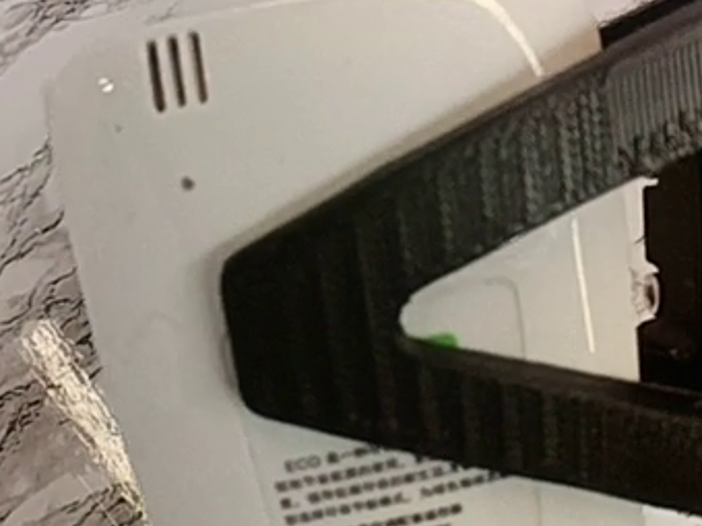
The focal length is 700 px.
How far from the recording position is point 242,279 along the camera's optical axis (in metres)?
0.061

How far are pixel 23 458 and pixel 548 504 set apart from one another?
0.196 m

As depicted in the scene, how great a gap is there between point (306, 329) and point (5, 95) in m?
0.263

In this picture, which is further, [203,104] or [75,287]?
[75,287]

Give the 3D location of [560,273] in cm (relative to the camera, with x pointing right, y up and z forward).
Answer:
(1.9, -0.1, 6.2)

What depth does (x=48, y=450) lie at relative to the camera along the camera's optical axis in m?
0.212

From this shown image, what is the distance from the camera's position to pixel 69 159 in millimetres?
61

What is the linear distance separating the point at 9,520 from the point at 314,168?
19.9 centimetres

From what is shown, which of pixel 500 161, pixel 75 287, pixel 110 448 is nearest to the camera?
pixel 500 161

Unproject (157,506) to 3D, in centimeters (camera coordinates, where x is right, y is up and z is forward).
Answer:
(-2.0, -2.5, 6.7)

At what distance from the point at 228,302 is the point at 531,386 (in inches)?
1.10

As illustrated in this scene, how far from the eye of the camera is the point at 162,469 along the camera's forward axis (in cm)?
6.6

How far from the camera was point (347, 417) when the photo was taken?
62mm

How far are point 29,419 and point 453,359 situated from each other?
0.200m

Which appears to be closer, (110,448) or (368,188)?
(368,188)

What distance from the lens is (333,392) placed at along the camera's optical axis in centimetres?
6.1

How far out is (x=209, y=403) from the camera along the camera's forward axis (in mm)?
65

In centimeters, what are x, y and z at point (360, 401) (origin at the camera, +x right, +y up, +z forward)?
(0.1, -1.2, 6.1)

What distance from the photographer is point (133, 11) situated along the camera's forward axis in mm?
300

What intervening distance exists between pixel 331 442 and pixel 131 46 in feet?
0.138

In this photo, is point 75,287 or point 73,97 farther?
point 75,287

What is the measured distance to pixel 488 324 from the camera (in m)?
0.062

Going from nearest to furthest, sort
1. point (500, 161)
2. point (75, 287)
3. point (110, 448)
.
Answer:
point (500, 161) < point (110, 448) < point (75, 287)
